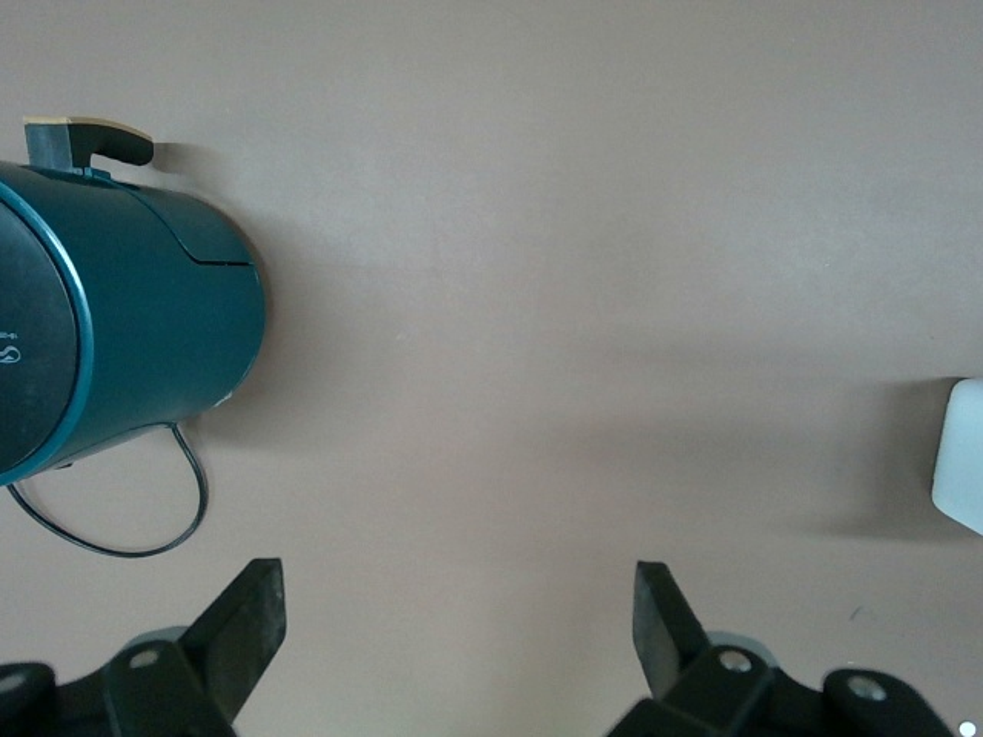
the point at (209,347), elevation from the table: 0.114 metres
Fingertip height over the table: 0.452 metres
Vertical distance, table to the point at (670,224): 0.000 metres
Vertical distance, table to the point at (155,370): 0.187 metres
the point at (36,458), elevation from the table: 0.257 metres
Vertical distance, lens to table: 0.604 metres
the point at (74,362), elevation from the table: 0.255 metres
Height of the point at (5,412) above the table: 0.259 metres
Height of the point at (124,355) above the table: 0.222 metres
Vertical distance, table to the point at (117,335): 0.230 metres
